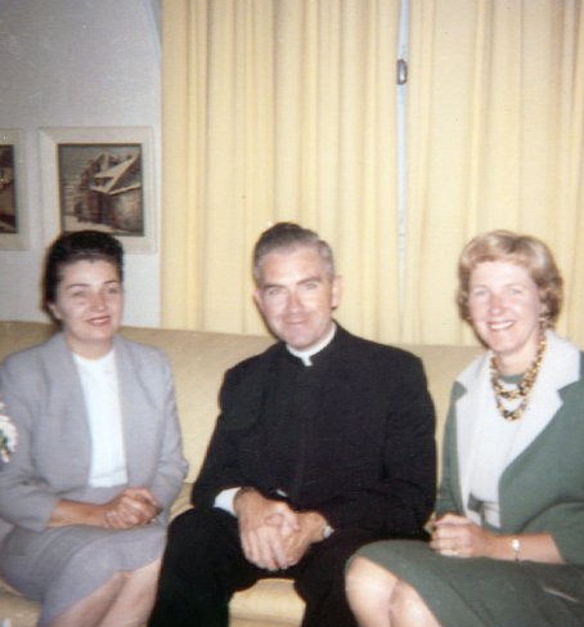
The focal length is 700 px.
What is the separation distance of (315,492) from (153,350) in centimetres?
65

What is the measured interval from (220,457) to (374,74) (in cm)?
156

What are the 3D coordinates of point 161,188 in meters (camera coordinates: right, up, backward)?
(-0.57, 0.54, -3.05)

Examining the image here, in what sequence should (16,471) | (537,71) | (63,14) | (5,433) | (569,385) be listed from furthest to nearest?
(63,14) → (537,71) → (16,471) → (569,385) → (5,433)

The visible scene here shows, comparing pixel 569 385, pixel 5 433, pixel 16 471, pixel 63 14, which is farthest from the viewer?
pixel 63 14

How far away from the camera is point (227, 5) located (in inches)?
112

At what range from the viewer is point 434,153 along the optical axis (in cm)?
263

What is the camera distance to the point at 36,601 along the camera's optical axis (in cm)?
179

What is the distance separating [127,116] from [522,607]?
8.48 ft

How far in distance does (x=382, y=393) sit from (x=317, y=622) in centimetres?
62

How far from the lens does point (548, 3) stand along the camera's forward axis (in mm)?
2439

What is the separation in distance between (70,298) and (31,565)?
0.70 metres

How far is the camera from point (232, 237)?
115 inches

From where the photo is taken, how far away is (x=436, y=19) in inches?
101

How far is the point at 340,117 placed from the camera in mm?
2729

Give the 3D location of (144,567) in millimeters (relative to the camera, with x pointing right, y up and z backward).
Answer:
(-359, -618, -1725)

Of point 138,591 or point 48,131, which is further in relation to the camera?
point 48,131

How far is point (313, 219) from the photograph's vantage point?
2809 mm

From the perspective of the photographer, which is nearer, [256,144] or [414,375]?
[414,375]

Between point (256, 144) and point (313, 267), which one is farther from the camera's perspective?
point (256, 144)

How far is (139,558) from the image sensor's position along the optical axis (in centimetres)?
172

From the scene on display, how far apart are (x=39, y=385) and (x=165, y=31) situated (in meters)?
1.71

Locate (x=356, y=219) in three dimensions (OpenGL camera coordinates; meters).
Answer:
(0.25, 0.37, -2.73)
